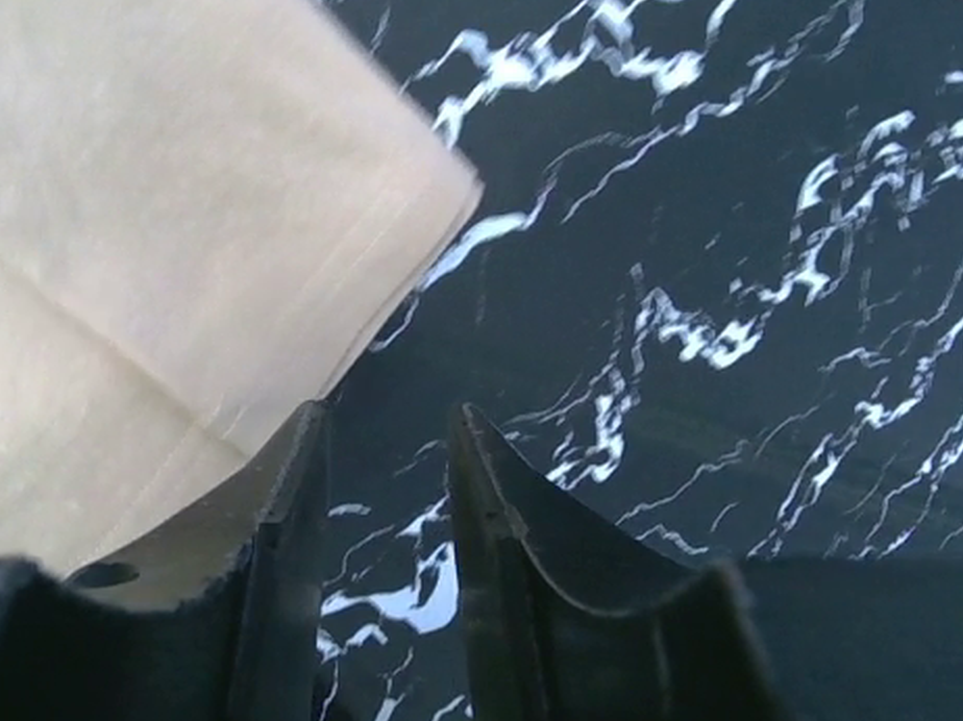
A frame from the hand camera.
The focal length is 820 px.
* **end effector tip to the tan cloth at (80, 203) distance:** 10.1 centimetres
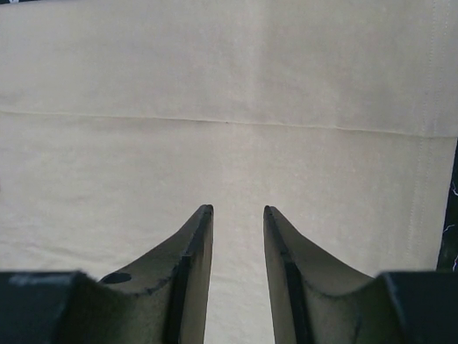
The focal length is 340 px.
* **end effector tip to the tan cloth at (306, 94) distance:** 12.8 centimetres
